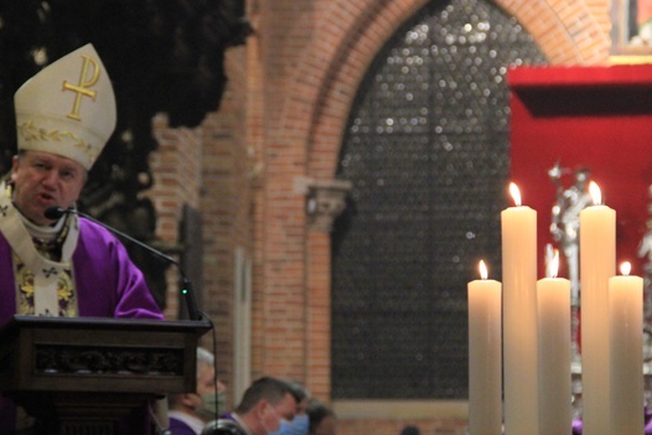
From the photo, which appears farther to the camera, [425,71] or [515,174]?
[425,71]

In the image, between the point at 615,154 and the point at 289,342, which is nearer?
the point at 615,154

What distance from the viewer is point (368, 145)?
33.5m

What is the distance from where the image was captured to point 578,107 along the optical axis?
27.5m

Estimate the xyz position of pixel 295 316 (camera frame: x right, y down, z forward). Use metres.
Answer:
(-0.31, 1.01, 32.46)

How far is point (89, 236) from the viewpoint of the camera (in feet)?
30.6

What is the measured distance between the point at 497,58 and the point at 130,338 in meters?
26.3

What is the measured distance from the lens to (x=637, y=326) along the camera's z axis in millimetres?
4983

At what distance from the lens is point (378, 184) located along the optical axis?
33433 mm

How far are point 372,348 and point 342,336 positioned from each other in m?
0.34

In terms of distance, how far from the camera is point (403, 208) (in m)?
33.2

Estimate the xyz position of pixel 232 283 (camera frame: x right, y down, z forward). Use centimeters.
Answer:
(-85, 60, 2897)

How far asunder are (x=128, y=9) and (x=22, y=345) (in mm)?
9640

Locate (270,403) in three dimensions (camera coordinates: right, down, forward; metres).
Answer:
(-0.26, 0.87, 14.98)

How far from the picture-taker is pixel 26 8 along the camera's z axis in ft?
49.6

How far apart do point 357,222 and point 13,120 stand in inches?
757

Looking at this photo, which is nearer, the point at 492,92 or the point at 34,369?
the point at 34,369

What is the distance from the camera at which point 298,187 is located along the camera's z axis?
1291 inches

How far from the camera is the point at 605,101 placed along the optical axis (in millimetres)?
27400

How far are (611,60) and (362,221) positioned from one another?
6.27m

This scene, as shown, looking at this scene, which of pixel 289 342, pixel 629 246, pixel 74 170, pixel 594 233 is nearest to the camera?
pixel 594 233

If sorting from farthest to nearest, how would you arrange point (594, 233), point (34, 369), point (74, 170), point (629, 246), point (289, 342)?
point (289, 342), point (629, 246), point (74, 170), point (34, 369), point (594, 233)

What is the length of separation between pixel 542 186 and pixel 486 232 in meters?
5.90
